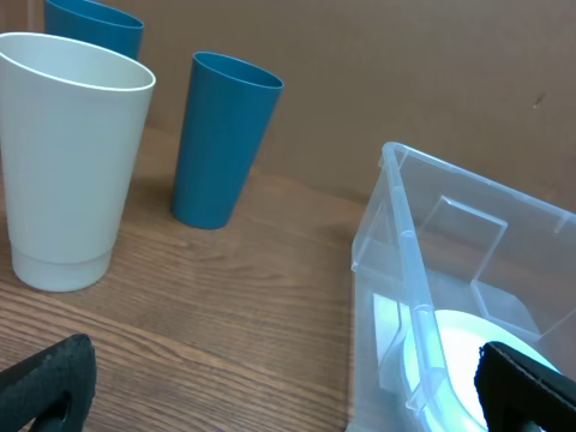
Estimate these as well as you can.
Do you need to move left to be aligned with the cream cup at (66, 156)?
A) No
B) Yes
B
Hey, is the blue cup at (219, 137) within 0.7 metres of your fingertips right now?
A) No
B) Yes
B
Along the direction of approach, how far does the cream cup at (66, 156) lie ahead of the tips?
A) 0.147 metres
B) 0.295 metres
A
